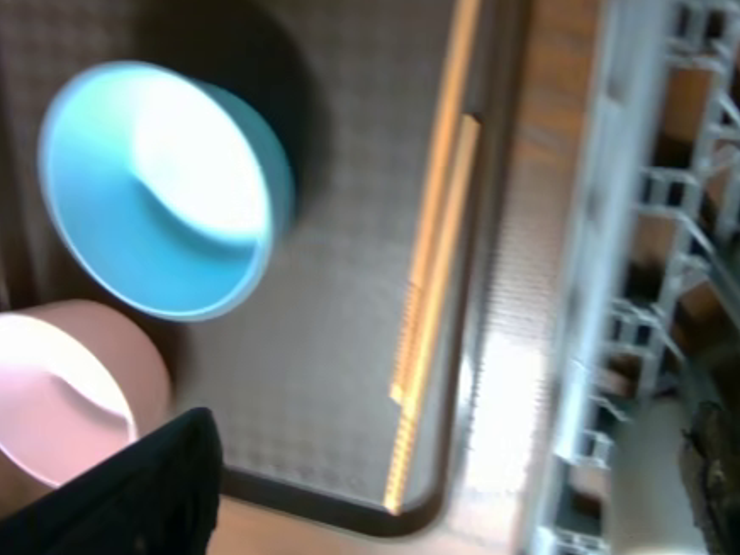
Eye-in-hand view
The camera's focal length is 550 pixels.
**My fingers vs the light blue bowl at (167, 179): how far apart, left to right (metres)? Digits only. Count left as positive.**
0.154

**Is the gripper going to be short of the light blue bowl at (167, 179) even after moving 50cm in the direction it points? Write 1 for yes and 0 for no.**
0

